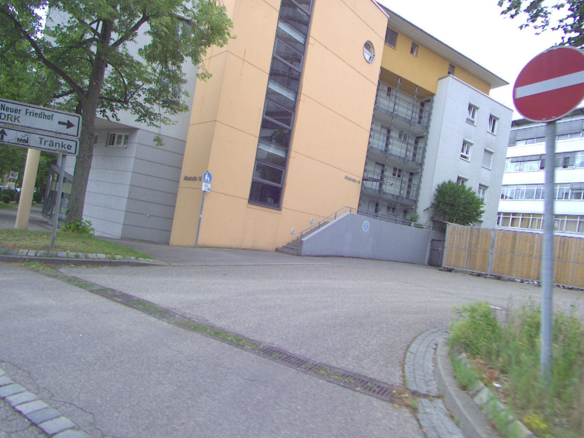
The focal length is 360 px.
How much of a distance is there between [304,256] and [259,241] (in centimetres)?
220

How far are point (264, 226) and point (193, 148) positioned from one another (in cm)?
447

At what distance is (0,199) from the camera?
1465 inches

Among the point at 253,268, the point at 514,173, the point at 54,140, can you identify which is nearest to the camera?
the point at 54,140

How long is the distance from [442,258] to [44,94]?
18.9m

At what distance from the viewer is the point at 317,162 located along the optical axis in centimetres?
1869

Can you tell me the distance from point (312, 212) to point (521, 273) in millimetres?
9892

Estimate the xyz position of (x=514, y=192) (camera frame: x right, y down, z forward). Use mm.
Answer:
(32077, -3611, 50762)

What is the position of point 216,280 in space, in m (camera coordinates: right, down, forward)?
(-1.63, 1.29, 7.88)

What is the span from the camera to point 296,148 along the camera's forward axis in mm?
17585

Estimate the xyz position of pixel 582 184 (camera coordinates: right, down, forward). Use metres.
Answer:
(31.85, -3.61, 38.38)

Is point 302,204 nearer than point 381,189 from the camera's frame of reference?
Yes

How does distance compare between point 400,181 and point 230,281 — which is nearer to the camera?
point 230,281

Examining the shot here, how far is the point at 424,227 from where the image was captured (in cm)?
2551

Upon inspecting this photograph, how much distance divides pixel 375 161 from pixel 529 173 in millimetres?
29136

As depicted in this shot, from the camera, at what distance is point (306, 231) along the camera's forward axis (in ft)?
60.8

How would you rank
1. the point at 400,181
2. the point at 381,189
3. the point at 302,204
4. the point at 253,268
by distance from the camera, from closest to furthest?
1. the point at 253,268
2. the point at 302,204
3. the point at 381,189
4. the point at 400,181

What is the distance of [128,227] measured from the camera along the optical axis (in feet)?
54.8

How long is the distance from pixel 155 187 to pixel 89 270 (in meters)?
10.3

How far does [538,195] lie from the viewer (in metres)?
49.7

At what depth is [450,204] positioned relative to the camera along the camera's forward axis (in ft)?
77.9

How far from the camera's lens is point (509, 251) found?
15.4 metres

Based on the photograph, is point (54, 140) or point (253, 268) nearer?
point (54, 140)
